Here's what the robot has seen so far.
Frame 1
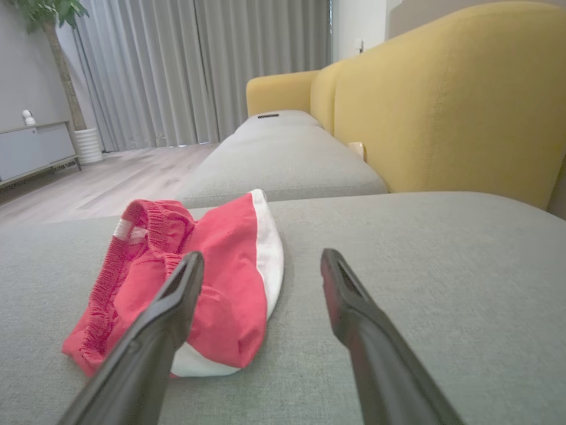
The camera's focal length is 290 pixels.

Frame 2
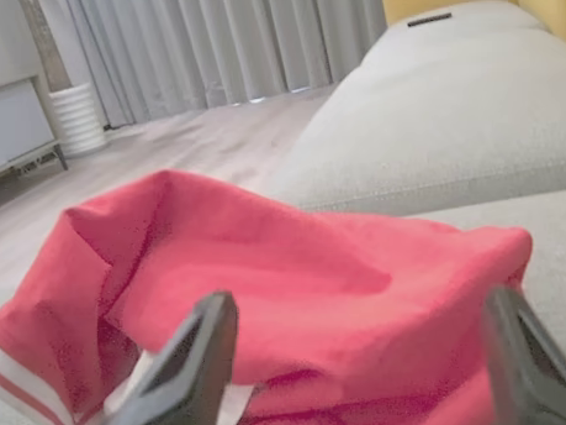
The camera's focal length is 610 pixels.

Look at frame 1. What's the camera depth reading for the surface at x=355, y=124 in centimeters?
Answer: Close to 119.4 cm.
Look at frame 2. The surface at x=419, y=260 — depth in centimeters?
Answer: Approximately 27.1 cm.
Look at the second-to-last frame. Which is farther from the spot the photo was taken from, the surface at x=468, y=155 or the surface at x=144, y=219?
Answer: The more distant is the surface at x=468, y=155.
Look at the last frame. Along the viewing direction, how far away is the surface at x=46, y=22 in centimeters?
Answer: Roughly 362.3 cm from the viewpoint.
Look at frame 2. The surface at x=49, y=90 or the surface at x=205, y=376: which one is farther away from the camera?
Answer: The surface at x=49, y=90, by depth.
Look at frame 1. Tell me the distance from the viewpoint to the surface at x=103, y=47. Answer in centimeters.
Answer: Approximately 349.6 cm.
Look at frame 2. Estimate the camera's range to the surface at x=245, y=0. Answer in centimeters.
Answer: Maybe 398.9 cm.
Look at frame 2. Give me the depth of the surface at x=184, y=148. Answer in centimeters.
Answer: The surface at x=184, y=148 sits about 315.4 cm away.
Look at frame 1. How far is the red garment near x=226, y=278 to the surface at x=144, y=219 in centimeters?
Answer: Close to 10.4 cm.
